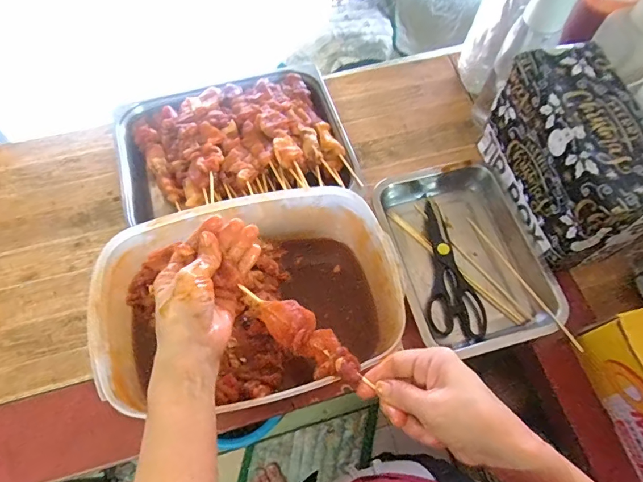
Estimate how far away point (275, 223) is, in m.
0.44
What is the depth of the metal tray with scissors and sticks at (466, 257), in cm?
59.0
